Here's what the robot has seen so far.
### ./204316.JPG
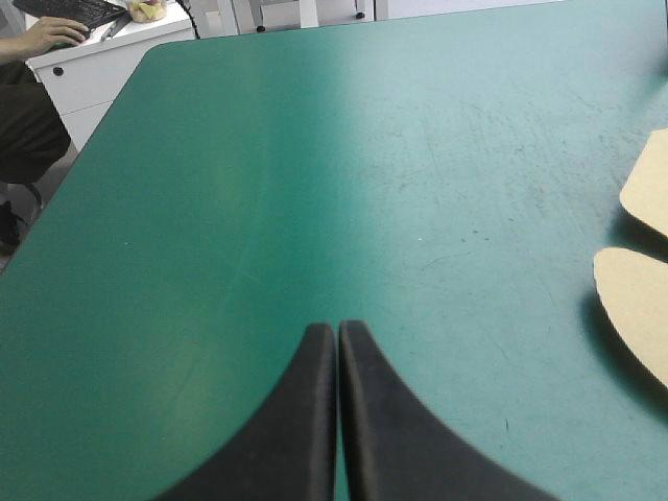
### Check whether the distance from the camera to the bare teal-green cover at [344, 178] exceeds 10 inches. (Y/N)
Y

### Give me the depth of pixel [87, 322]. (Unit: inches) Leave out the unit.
13.7

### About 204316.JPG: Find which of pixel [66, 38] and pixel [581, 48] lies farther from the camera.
pixel [66, 38]

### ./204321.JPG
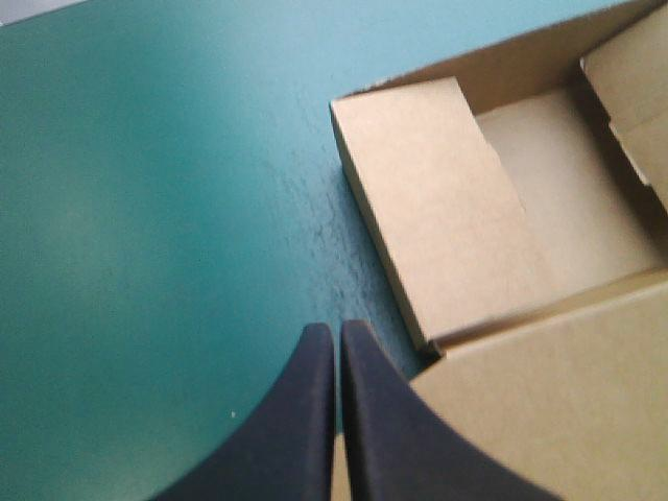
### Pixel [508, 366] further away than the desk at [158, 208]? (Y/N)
N

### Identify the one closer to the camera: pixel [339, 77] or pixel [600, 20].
pixel [600, 20]

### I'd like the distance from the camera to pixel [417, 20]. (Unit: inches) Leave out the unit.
19.8

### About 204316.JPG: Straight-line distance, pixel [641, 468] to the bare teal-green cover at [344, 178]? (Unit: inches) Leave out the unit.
11.0

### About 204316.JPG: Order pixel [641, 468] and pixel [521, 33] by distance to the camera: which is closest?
pixel [641, 468]

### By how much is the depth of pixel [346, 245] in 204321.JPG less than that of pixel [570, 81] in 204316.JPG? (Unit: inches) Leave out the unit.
3.0

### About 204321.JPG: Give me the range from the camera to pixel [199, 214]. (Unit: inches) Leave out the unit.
17.8

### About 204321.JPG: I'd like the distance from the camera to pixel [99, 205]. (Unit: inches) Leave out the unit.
18.1

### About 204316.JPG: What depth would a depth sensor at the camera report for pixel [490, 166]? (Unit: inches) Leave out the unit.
16.8

